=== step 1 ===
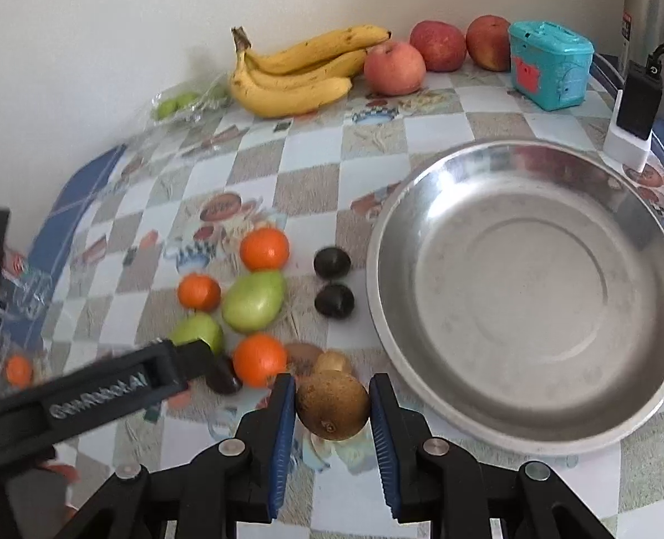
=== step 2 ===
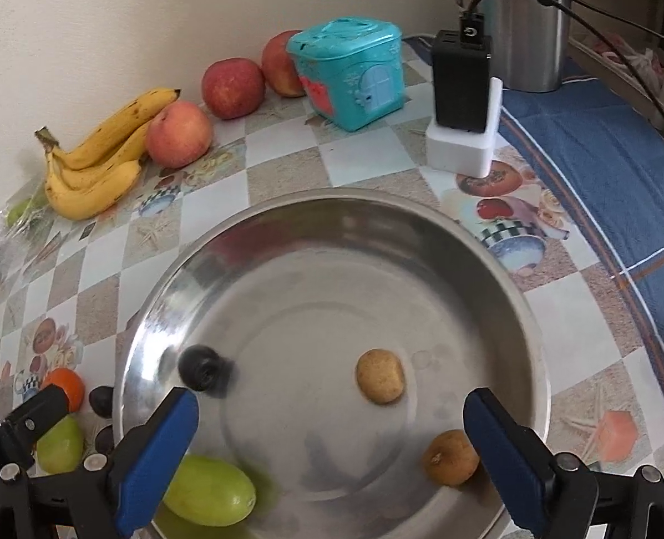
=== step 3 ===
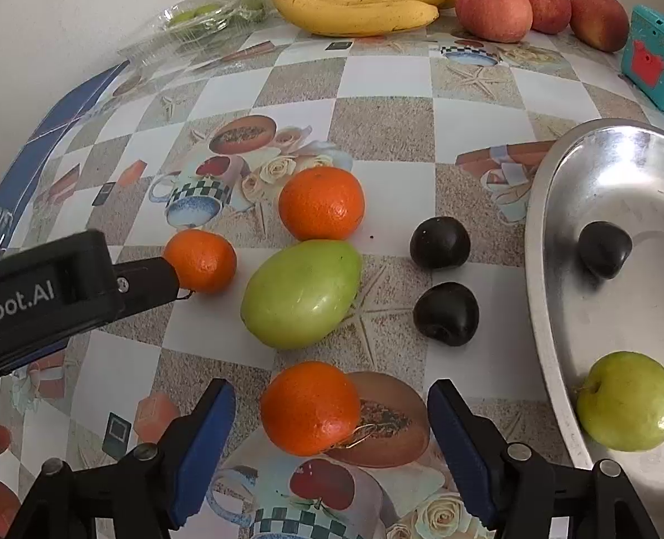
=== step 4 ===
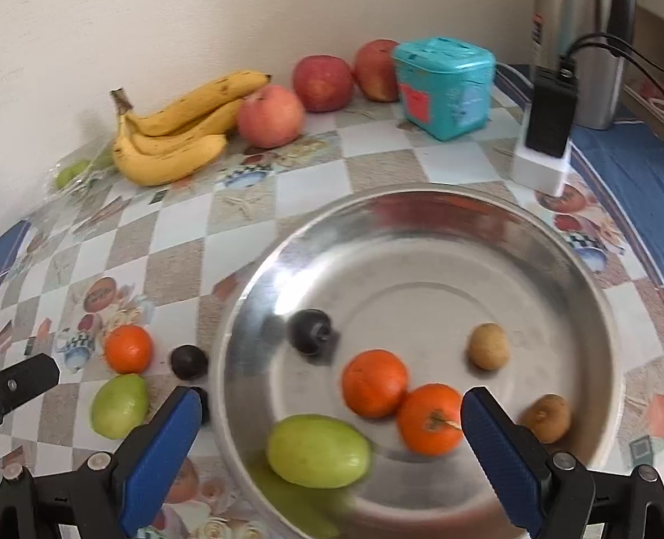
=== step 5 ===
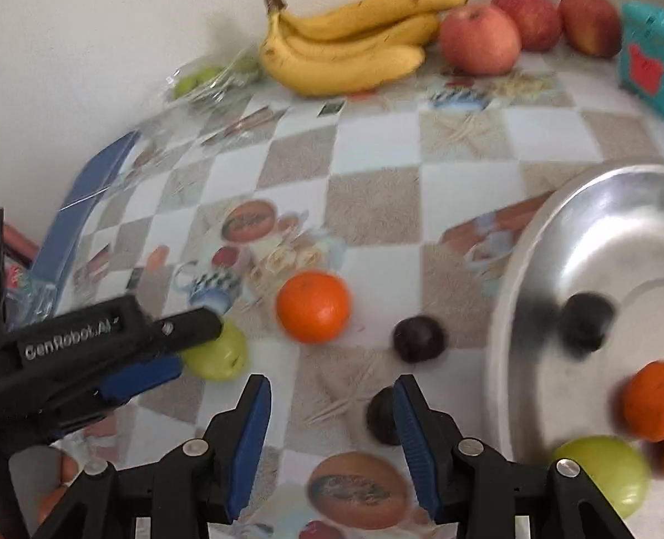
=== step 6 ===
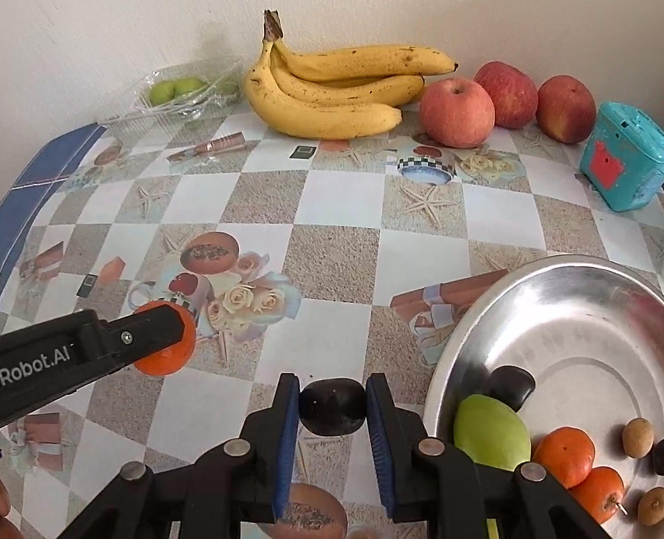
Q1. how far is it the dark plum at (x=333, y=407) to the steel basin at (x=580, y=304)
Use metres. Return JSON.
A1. {"estimate_m": 0.193}

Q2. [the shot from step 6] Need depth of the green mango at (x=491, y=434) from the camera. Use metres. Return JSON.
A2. {"estimate_m": 0.139}

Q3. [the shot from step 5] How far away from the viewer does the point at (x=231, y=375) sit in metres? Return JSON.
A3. {"estimate_m": 0.182}

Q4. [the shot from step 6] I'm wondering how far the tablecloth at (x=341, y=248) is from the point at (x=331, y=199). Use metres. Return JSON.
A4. {"estimate_m": 0.050}

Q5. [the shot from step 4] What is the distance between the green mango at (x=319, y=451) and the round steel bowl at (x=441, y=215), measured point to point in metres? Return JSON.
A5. {"estimate_m": 0.171}

